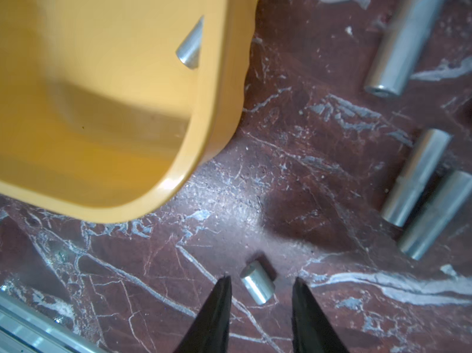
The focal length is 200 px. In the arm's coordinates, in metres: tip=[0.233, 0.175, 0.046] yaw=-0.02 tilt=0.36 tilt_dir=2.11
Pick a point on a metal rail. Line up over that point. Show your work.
Metal rail: at (25, 325)
Where the gripper would land: (272, 245)
Gap right in the picture: about -0.266 m
Gap up in the picture: about -0.119 m
Picture right, in the arm's axes = (cos(yaw), sin(yaw)) = (cos(-0.02), sin(-0.02)) = (1.000, -0.020)
Picture up, in the arm's axes = (-sin(yaw), cos(yaw)) = (0.020, 1.000)
Move = gap right * picture right + gap up * picture up = -0.266 * (1.000, -0.020) + (-0.119) * (0.020, 1.000) = (-0.268, -0.114) m
Target = tip + move = (0.233, 0.175) + (-0.268, -0.114) = (-0.035, 0.061) m
Length of the move = sqrt((-0.268)^2 + (-0.114)^2) = 0.291 m
Lined up already (within 0.02 m)? 0.291 >= 0.02, so no
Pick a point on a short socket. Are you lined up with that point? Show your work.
Short socket: at (257, 286)
Where the gripper would land: (272, 245)
Gap right in the picture: about -0.009 m
Gap up in the picture: about -0.023 m
Picture right, in the arm's axes = (cos(yaw), sin(yaw)) = (cos(-0.02), sin(-0.02)) = (1.000, -0.020)
Picture up, in the arm's axes = (-sin(yaw), cos(yaw)) = (0.020, 1.000)
Move = gap right * picture right + gap up * picture up = -0.009 * (1.000, -0.020) + (-0.023) * (0.020, 1.000) = (-0.009, -0.023) m
Target = tip + move = (0.233, 0.175) + (-0.009, -0.023) = (0.224, 0.152) m
Length of the move = sqrt((-0.009)^2 + (-0.023)^2) = 0.025 m
Lined up (within 0.02 m)? 0.025 >= 0.02, so no
